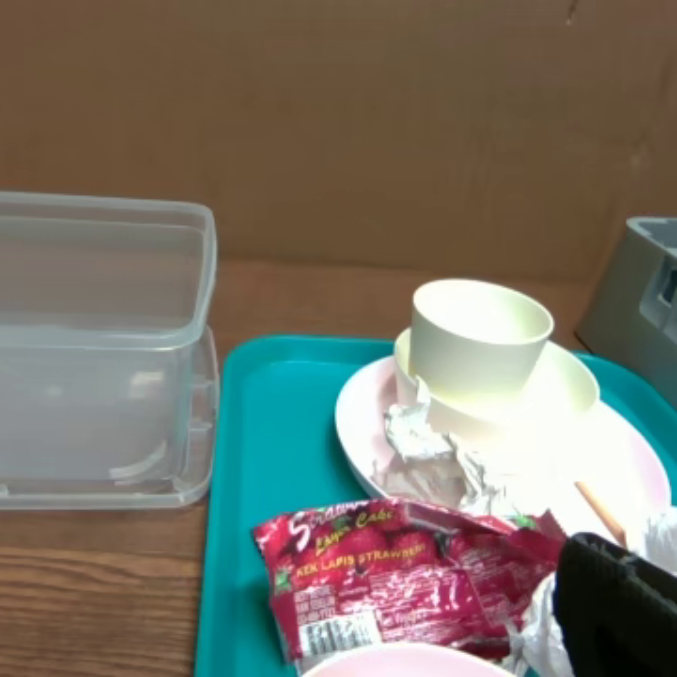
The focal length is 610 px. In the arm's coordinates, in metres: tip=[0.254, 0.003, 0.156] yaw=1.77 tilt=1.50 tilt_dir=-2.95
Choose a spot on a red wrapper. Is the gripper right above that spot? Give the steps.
Red wrapper: pixel (397, 570)
Spot straight below the gripper: below the picture
Gap right in the picture ≈ 0.070 m
Gap up in the picture ≈ 0.114 m
Picture right, in the arm's axes = (cos(yaw), sin(yaw)) = (cos(1.77), sin(1.77)) = (-0.198, 0.980)
Picture up, in the arm's axes = (-sin(yaw), cos(yaw)) = (-0.980, -0.198)
Move = gap right * picture right + gap up * picture up = 0.070 * (-0.198, 0.980) + 0.114 * (-0.980, -0.198) = (-0.126, 0.046) m
Goal = tip + move = (0.254, 0.003) + (-0.126, 0.046) = (0.128, 0.049) m
Distance to move = sqrt((-0.126)^2 + 0.046^2) = 0.134 m
Lined up (within 0.02 m)? 0.134 >= 0.02, so no
